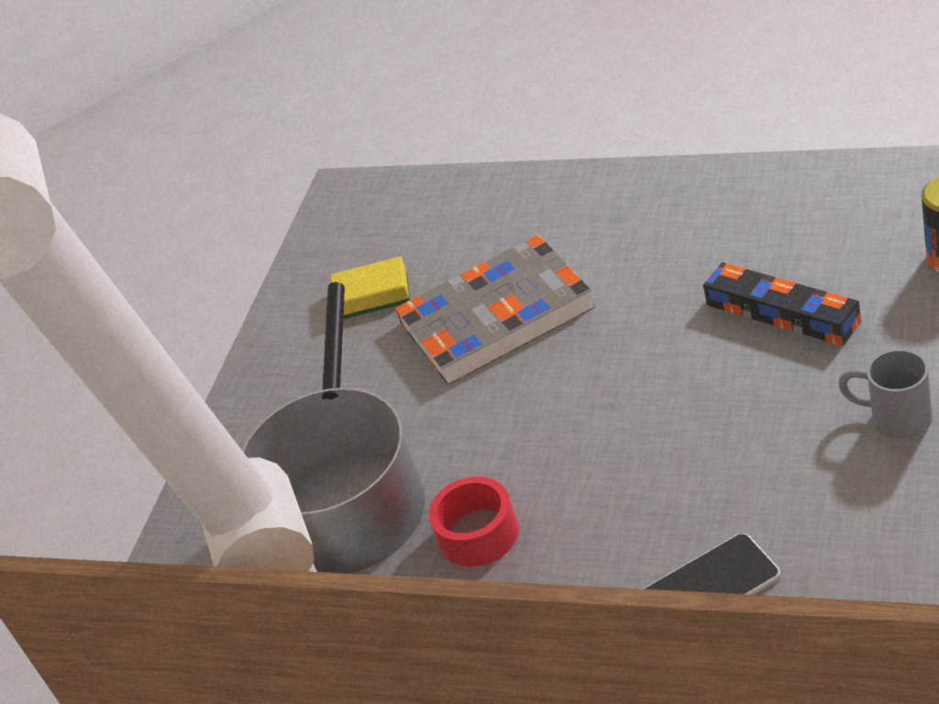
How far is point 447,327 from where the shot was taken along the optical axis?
7.256 ft

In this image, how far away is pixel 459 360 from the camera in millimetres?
2164

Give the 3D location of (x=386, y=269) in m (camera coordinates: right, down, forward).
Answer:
(-0.114, -0.114, 2.330)

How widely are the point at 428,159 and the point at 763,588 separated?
7.499ft

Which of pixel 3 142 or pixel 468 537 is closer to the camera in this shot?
pixel 3 142

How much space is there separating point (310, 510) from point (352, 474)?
70mm

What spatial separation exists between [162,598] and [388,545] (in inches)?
12.61

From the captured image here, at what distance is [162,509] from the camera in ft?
7.02

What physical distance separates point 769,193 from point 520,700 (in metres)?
0.89

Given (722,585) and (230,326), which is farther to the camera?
(230,326)

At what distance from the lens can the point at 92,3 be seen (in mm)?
4367

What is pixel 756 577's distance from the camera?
1826mm

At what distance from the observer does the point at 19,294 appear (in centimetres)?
150.0

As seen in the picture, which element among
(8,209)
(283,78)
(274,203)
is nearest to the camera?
(8,209)

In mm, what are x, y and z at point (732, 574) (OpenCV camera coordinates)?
(285, 241, 1837)

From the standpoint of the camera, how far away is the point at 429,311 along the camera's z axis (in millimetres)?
2245

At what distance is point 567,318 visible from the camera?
220.7cm
